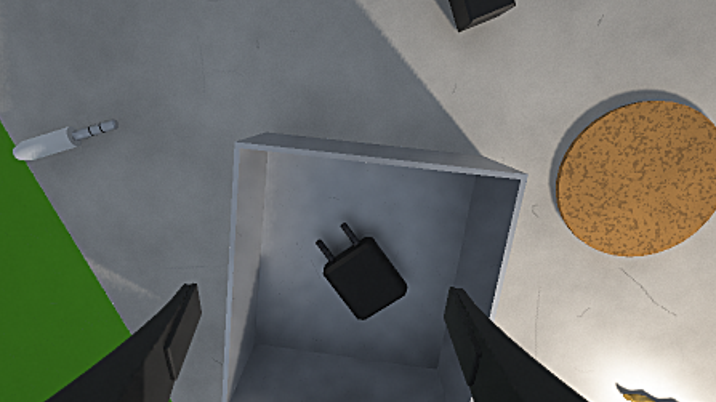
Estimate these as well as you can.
Robot, how far up or down in your own frame do you need to shift to line up with the spot at [233, 87] (millimeters)? Answer in JSON. Count up as positive. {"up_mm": 40}
End effector frame, image vertical: up or down toward the bin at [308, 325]? Answer in JSON. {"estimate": "down"}
For a straight-on approach to the plug located at [60, 140], what lateral and vertical repositioning does the gripper need first (millimeters)? Answer in JSON. Count right and up as positive. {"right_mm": -164, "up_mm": 11}
What's the remaining forward stroke to the charger located at [362, 276] (millimeters)? Answer in JSON. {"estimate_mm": 94}
left or right of the jaws: the charger located at [362, 276]
Answer in JSON. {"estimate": "right"}
hmm, the coaster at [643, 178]... left of my hand or right? Answer in JSON. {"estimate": "right"}
how far the spot at [433, 279] from gripper fingers
[millimeters] Answer in JSON. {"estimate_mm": 146}
